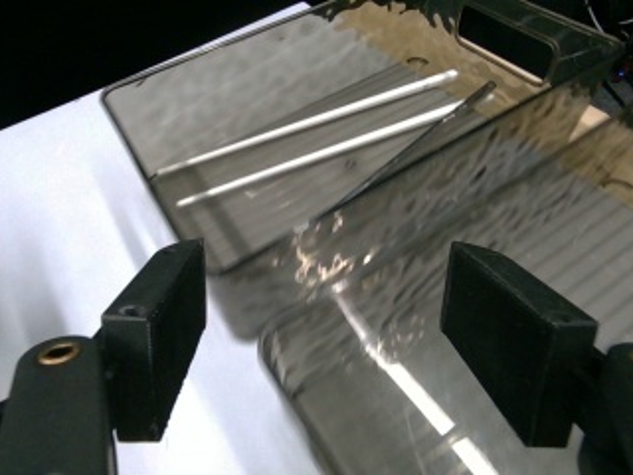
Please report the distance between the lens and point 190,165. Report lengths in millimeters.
About 307 mm.
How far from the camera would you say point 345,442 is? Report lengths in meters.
About 0.200 m.
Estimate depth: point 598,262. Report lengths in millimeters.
About 254 mm.
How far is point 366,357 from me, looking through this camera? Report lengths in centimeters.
About 22.5 cm.
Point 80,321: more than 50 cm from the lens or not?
No.
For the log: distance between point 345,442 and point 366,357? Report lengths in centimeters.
About 4.3 cm.
